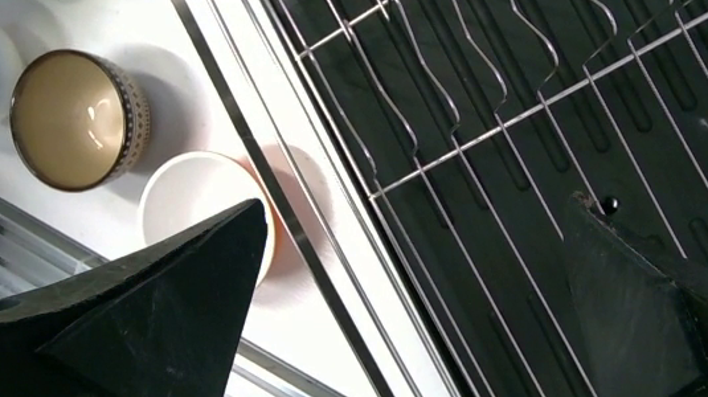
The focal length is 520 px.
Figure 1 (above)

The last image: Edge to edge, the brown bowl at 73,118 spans 113 mm.
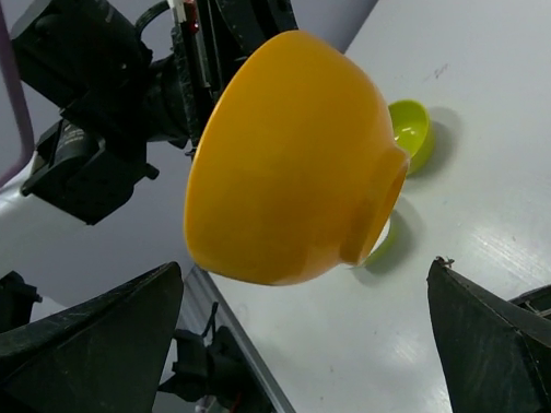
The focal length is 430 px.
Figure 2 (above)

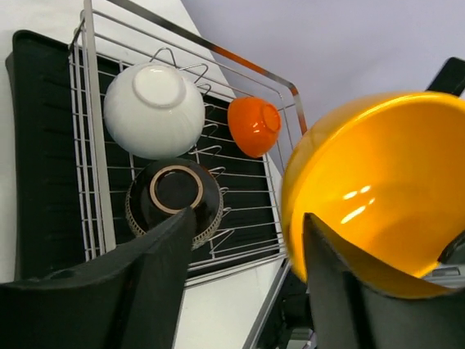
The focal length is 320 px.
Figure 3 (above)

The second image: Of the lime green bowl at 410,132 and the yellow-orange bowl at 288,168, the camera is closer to the yellow-orange bowl.
